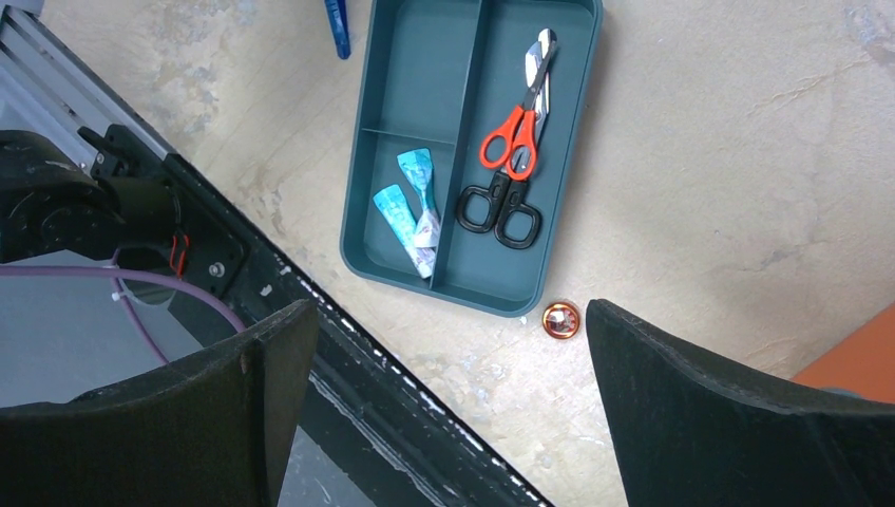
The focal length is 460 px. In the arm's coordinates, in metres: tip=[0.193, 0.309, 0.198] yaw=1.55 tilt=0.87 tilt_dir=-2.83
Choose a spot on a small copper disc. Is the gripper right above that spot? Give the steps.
Small copper disc: at (560, 319)
Spot straight below the gripper: (542, 264)
Offset right in the image ≈ 0.010 m
Offset up in the image ≈ -0.041 m
Image right, in the arm's axes = (cos(yaw), sin(yaw)) = (cos(1.55), sin(1.55)) = (0.021, 1.000)
Image up, in the arm's axes = (-sin(yaw), cos(yaw)) = (-1.000, 0.021)
Move = offset right × image right + offset up × image up = 0.010 × (0.021, 1.000) + (-0.041) × (-1.000, 0.021) = (0.041, 0.009) m
Goal = tip + move = (0.193, 0.309) + (0.041, 0.009) = (0.234, 0.318) m
Length of the move = √(0.041² + 0.009²) = 0.042 m
Lined up (within 0.02 m)? 0.042 ≥ 0.02, so no
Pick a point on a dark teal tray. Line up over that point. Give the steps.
Dark teal tray: at (442, 89)
Spot straight below the gripper: (542, 264)
Offset right in the image ≈ -0.078 m
Offset up in the image ≈ 0.124 m
Image right, in the arm's axes = (cos(yaw), sin(yaw)) = (cos(1.55), sin(1.55)) = (0.021, 1.000)
Image up, in the arm's axes = (-sin(yaw), cos(yaw)) = (-1.000, 0.021)
Move = offset right × image right + offset up × image up = -0.078 × (0.021, 1.000) + 0.124 × (-1.000, 0.021) = (-0.126, -0.075) m
Goal = tip + move = (0.193, 0.309) + (-0.126, -0.075) = (0.067, 0.234) m
Length of the move = √((-0.126)² + (-0.075)²) = 0.147 m
Lined up already (within 0.02 m)? 0.147 ≥ 0.02, so no
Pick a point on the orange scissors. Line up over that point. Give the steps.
Orange scissors: at (517, 134)
Spot straight below the gripper: (542, 264)
Offset right in the image ≈ -0.021 m
Offset up in the image ≈ 0.088 m
Image right, in the arm's axes = (cos(yaw), sin(yaw)) = (cos(1.55), sin(1.55)) = (0.021, 1.000)
Image up, in the arm's axes = (-sin(yaw), cos(yaw)) = (-1.000, 0.021)
Move = offset right × image right + offset up × image up = -0.021 × (0.021, 1.000) + 0.088 × (-1.000, 0.021) = (-0.088, -0.019) m
Goal = tip + move = (0.193, 0.309) + (-0.088, -0.019) = (0.105, 0.290) m
Length of the move = √((-0.088)² + (-0.019)²) = 0.090 m
Lined up already (within 0.02 m)? 0.090 ≥ 0.02, so no
